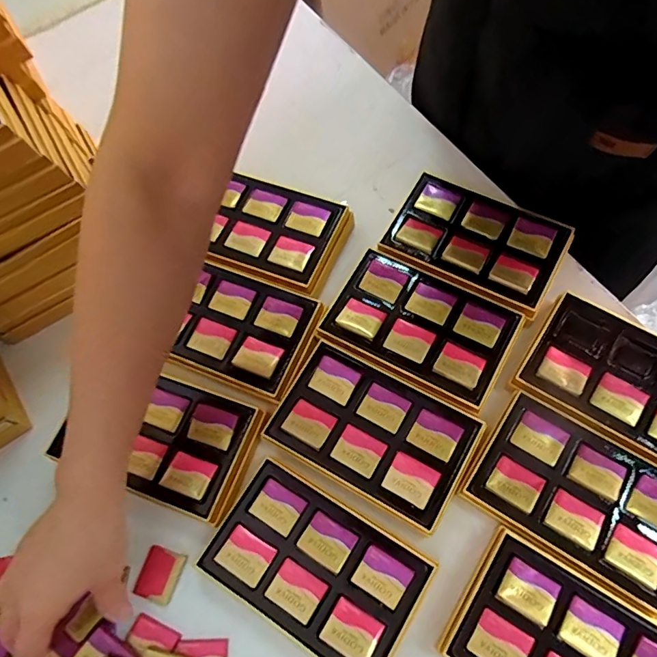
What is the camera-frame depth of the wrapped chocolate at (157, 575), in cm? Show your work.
Opposite edges: (170, 549), (148, 600)
True size across the line of sight ≈ 4.6 cm
Size in pixels = √((170 - 148)² + (600 - 549)²) = 56 px
Focal length ≈ 460 px
Distance = focal length × true size / size in pixels = 460 × 4.6 / 56 = 37.8 cm
